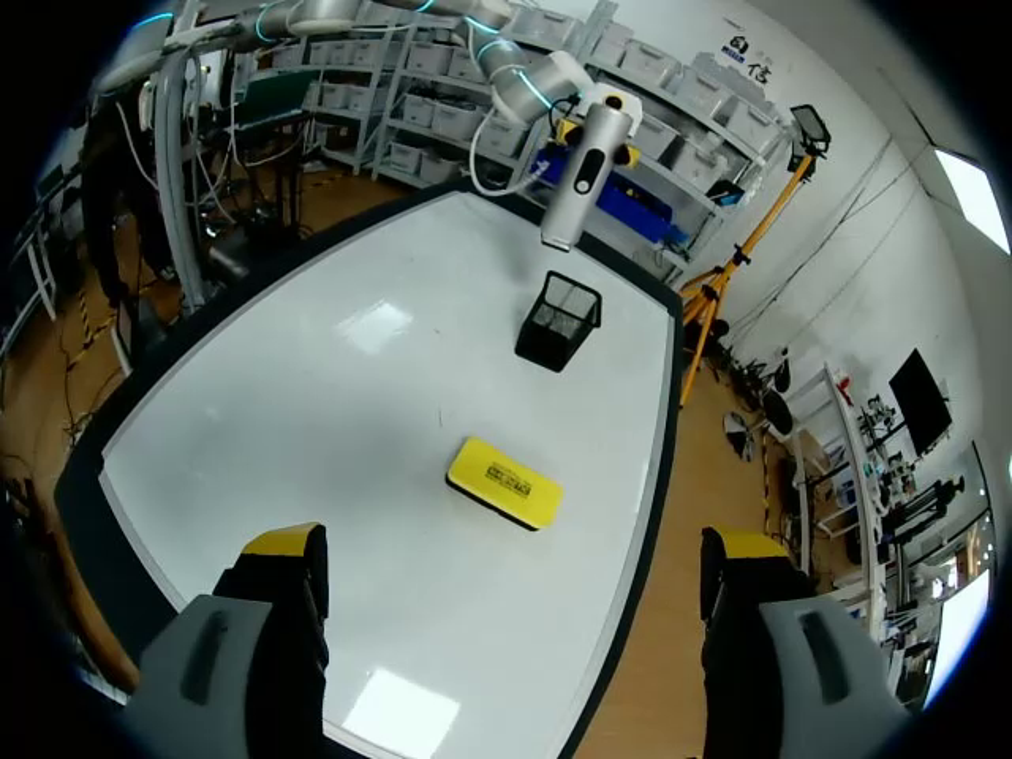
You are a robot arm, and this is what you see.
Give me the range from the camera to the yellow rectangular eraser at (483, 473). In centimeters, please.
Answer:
about 30 cm
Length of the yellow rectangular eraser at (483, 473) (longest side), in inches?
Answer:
about 4 in
